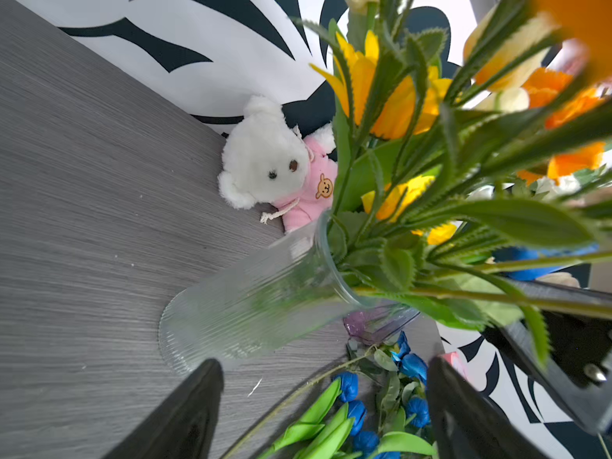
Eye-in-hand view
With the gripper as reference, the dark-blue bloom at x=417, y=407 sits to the right.
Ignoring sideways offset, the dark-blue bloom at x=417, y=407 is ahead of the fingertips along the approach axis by 18.7 centimeters.
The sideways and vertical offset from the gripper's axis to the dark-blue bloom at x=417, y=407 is 15.7 centimeters right and 34.2 centimeters down.
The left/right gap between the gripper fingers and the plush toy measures 5.4 centimeters left.
